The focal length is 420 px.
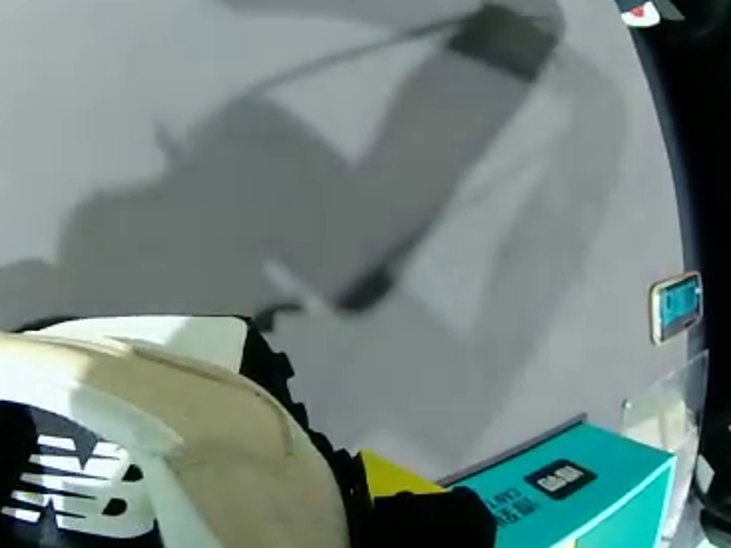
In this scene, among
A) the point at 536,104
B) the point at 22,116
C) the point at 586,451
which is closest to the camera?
the point at 22,116

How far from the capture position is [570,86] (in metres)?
0.438

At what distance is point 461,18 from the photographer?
387 millimetres

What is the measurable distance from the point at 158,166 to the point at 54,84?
0.134 m

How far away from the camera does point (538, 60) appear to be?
422mm

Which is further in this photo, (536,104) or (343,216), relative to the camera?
(536,104)

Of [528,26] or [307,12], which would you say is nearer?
[307,12]

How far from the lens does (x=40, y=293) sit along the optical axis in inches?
10.19

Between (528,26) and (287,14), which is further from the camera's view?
(528,26)

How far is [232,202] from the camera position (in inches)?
12.29

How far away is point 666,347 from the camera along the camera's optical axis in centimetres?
50.1

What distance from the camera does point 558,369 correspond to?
16.48 inches

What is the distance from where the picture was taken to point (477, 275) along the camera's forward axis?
0.383 meters

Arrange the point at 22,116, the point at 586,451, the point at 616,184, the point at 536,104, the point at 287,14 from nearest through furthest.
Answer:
the point at 22,116, the point at 287,14, the point at 586,451, the point at 536,104, the point at 616,184

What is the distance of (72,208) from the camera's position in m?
0.269

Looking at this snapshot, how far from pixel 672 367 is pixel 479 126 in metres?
0.472

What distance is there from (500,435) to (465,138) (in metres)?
0.296

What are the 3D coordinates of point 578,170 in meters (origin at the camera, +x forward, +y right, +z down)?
(0.434, 0.246, -0.122)

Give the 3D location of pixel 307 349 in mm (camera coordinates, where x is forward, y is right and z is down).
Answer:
(330, -46, 60)

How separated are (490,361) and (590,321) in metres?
0.151

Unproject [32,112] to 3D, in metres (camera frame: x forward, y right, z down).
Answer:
(0.254, -0.277, -0.143)

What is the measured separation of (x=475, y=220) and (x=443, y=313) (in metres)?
0.093

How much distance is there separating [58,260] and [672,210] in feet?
2.450
